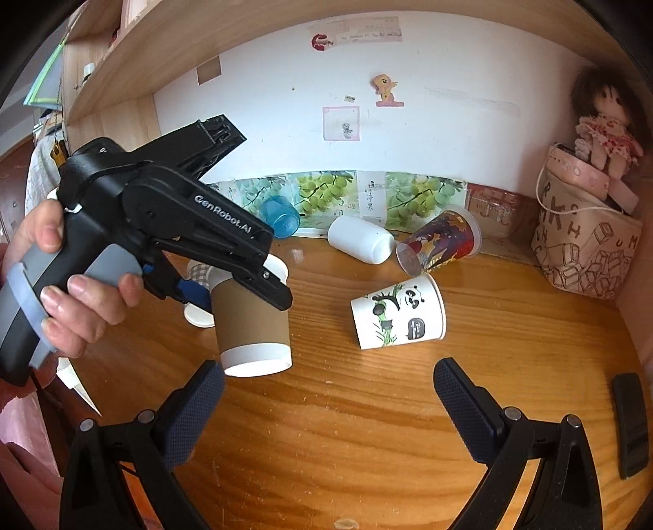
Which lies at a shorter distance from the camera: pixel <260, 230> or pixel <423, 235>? pixel <260, 230>
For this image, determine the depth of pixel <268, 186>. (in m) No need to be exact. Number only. 0.54
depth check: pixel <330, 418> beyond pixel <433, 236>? no
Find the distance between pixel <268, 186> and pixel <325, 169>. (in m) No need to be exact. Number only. 0.15
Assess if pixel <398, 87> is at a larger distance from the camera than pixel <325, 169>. no
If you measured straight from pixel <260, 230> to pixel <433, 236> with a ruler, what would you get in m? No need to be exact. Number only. 0.26
